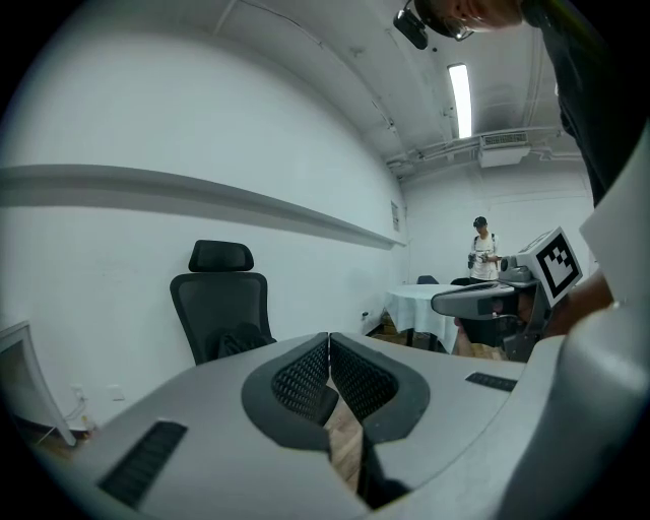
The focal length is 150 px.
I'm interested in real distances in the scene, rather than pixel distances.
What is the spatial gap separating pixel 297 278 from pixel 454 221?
3197 millimetres

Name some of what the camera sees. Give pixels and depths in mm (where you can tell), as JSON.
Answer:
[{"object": "person", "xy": [484, 251]}, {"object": "chair", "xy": [220, 305], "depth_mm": 659}]

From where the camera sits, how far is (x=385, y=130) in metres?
1.81

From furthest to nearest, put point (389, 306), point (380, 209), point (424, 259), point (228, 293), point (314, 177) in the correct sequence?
point (424, 259) → point (380, 209) → point (389, 306) → point (314, 177) → point (228, 293)

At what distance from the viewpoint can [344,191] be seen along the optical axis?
1431mm

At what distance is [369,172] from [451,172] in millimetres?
2246

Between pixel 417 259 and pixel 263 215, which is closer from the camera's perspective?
pixel 263 215

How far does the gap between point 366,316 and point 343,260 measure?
82.5cm

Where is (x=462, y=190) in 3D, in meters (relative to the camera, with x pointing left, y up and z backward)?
(-2.774, 1.397, -2.330)

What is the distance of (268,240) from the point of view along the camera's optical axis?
98.7 cm

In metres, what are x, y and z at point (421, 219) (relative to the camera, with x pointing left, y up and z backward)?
(-2.065, 0.846, -2.914)

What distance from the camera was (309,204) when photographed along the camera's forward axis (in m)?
1.08

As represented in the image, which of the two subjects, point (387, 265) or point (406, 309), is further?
point (387, 265)

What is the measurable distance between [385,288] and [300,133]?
2.30 metres

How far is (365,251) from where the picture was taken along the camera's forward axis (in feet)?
6.31

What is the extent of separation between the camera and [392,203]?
2492mm

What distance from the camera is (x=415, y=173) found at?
295.1cm

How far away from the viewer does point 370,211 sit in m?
1.79
